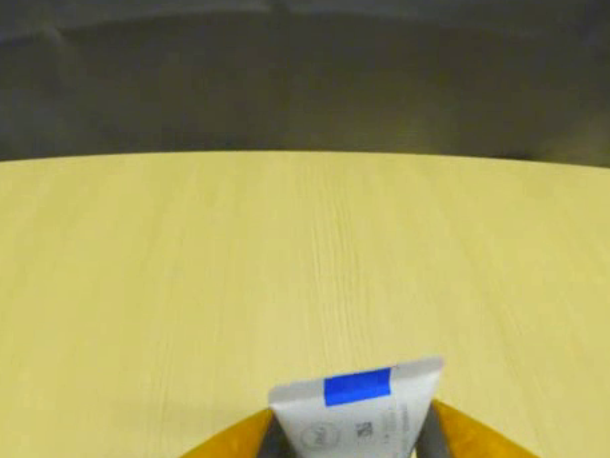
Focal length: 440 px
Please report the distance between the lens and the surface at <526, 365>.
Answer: 26.8cm
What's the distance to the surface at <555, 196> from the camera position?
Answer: 46.7cm
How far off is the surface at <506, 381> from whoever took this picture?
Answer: 25.7cm
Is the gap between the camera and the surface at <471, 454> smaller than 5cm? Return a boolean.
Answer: false
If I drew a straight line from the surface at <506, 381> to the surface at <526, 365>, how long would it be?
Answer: 2.6cm
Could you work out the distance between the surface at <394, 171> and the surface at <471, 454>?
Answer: 43.1cm
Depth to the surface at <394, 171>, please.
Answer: 49.8cm
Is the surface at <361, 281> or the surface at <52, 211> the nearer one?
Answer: the surface at <361, 281>
